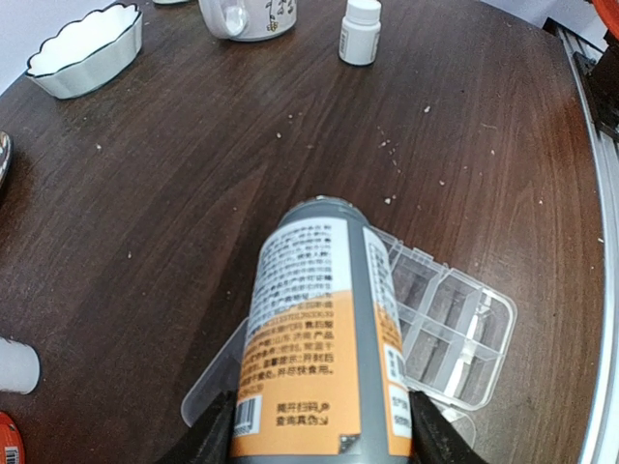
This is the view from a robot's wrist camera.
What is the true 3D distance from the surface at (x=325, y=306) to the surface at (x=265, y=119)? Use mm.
Around 185 millimetres.
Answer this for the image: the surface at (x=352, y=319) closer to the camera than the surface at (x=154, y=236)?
Yes.
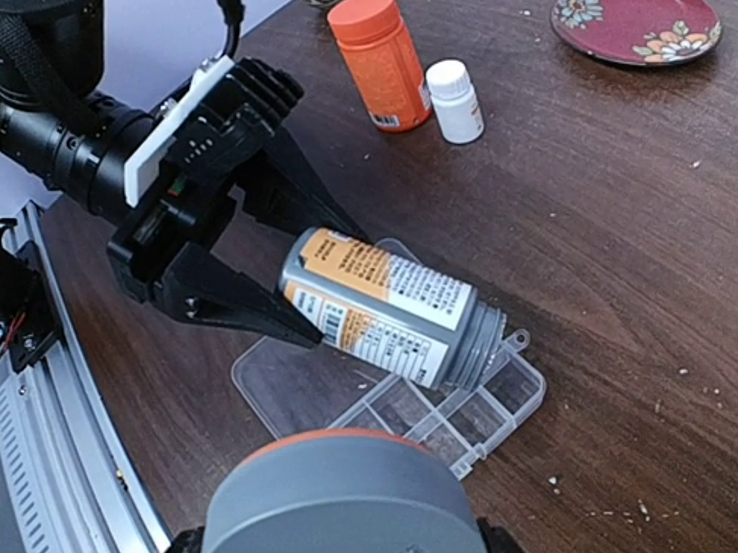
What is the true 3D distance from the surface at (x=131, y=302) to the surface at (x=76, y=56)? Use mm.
Around 271 millimetres.
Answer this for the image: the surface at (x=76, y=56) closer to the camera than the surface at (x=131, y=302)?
Yes.
